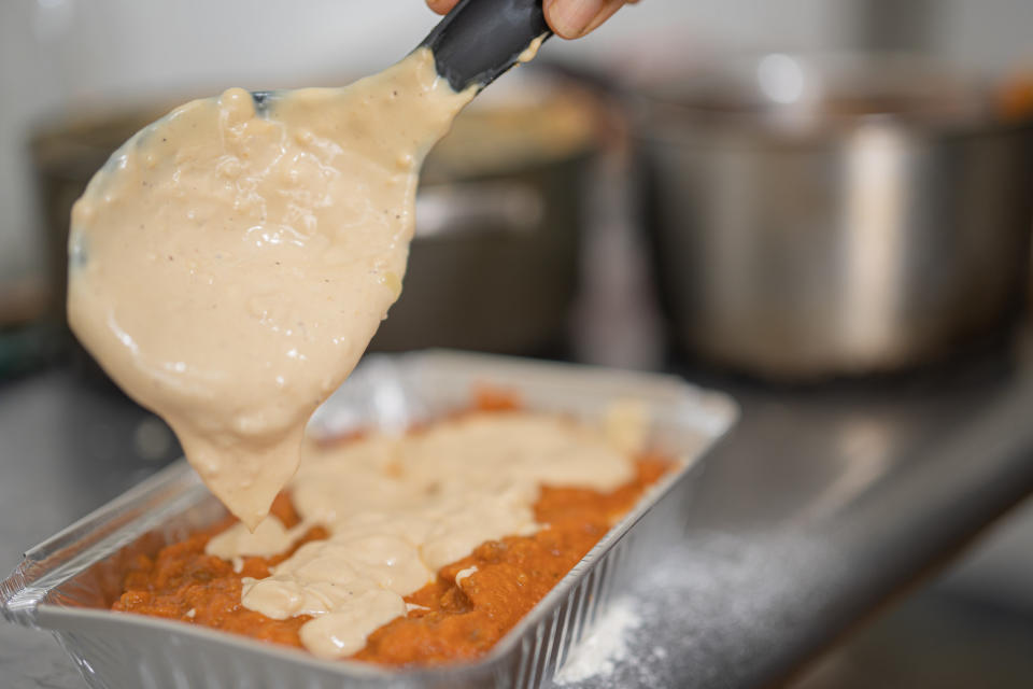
Prompt: Work out how far the orange tomato meat sauce at (430, 607) is from the camera's viewpoint. (in inches)
Response: approximately 18 inches

Prompt: More than 40 inches between the camera and the white cheese sauce at (252, 262)? Write 1 for yes and 0 for no.
Response: 0

Prompt: Please tell me the depth of the spot at (900, 427) as seen from the camera. (in inches)
Response: approximately 26 inches

Prompt: How far back from the lens is the spot at (164, 169)? (in inches)
Response: approximately 18 inches

